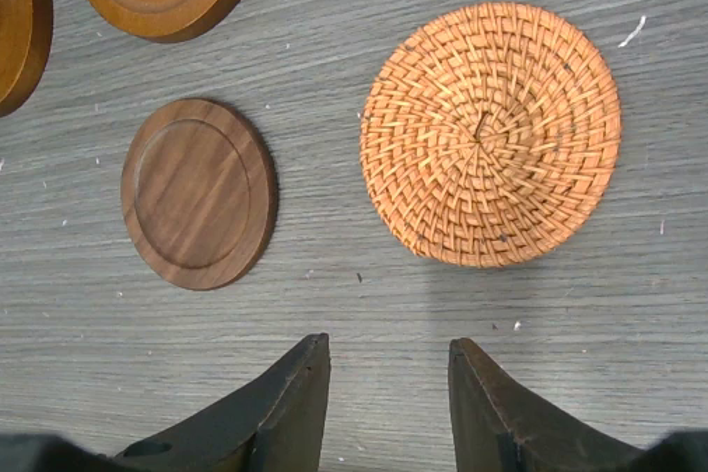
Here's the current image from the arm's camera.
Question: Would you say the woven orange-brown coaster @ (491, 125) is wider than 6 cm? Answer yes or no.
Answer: Yes

